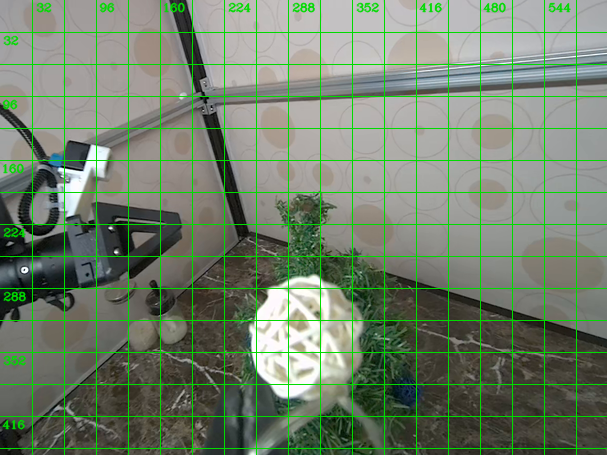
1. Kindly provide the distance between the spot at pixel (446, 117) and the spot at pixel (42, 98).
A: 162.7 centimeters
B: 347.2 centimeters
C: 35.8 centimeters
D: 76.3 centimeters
D: 76.3 centimeters
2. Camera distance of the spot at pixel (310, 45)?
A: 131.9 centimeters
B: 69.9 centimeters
B: 69.9 centimeters
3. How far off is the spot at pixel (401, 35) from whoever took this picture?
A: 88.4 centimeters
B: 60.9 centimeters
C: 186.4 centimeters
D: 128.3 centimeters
B: 60.9 centimeters
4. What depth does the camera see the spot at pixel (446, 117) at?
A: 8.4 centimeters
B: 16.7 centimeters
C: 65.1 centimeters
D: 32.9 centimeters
C: 65.1 centimeters
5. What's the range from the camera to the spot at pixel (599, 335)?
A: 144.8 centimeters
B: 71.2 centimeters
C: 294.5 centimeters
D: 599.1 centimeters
B: 71.2 centimeters
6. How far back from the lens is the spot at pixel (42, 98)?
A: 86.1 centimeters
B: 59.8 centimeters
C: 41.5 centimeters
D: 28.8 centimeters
B: 59.8 centimeters
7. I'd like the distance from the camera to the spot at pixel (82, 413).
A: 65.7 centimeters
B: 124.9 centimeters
A: 65.7 centimeters
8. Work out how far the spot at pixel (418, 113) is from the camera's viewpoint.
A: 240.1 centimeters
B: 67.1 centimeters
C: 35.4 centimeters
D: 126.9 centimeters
B: 67.1 centimeters
